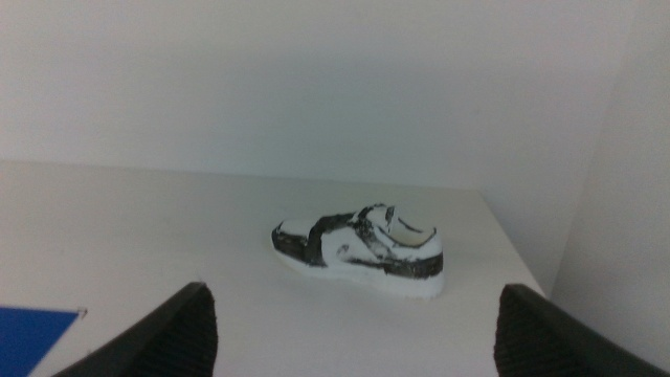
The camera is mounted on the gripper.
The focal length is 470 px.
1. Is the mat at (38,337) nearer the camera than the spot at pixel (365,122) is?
Yes.
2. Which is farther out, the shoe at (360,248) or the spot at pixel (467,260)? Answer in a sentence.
Ranking the shoe at (360,248) and the spot at pixel (467,260) by depth, the farther comes out as the spot at pixel (467,260).
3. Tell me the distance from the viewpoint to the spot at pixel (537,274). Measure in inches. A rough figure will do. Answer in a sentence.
From where the picture was taken, the spot at pixel (537,274) is about 28 in away.
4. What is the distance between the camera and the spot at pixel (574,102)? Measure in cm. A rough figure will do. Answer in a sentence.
The distance from the camera to the spot at pixel (574,102) is 61 cm.
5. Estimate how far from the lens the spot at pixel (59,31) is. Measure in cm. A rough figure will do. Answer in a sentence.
The camera sees the spot at pixel (59,31) at a depth of 60 cm.
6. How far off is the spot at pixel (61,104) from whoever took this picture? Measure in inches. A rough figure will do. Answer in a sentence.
The spot at pixel (61,104) lies at roughly 25 in from the camera.
